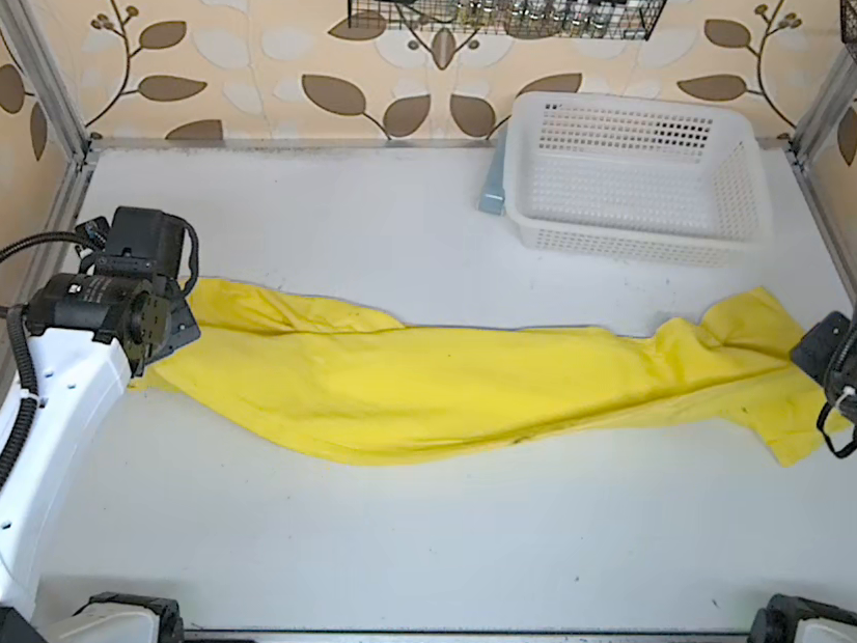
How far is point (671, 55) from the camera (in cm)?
113.4
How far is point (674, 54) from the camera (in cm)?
113.4
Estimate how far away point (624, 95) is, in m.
1.193
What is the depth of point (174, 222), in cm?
65.0
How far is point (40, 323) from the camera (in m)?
0.530
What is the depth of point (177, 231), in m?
0.653
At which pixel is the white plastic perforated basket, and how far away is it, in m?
(668, 185), 1.180 m
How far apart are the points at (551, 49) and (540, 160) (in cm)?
17.5
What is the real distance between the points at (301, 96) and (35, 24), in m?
0.392
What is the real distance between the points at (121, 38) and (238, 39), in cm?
17.1
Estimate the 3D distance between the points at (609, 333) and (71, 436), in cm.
70.6
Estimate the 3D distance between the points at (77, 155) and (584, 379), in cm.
87.5
